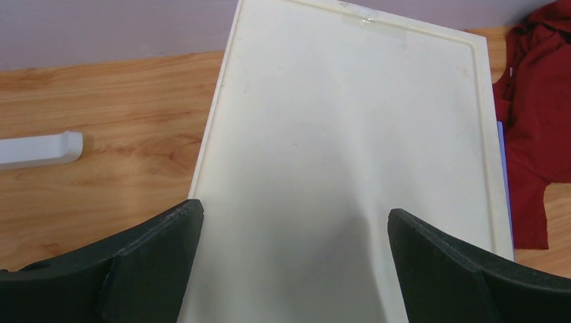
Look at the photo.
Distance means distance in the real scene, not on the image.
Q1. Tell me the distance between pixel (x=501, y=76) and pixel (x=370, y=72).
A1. Around 47.7 centimetres, point to point.

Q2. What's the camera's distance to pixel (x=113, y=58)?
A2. I'd estimate 44.5 centimetres.

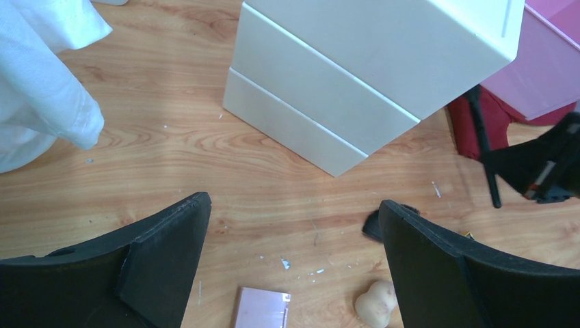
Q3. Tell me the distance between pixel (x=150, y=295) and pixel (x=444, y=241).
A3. Around 9.2 centimetres, point to point.

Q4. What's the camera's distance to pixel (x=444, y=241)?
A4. I'd estimate 9.0 centimetres.

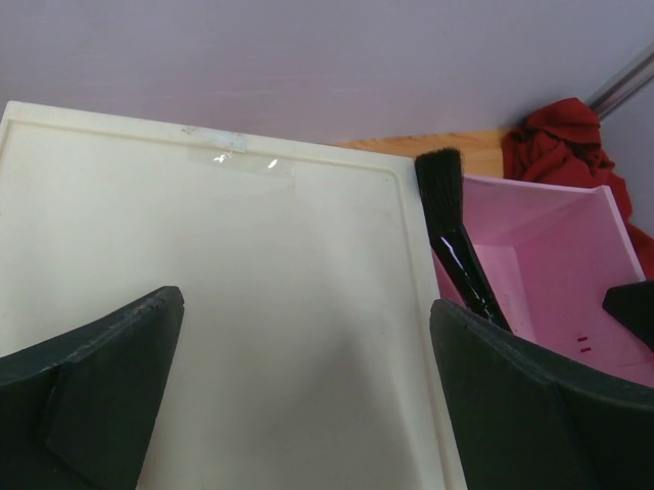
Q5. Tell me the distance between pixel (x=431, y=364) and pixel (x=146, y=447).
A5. Around 10.6 centimetres, point to point.

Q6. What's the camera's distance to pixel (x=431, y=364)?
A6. I'd estimate 17.3 centimetres.

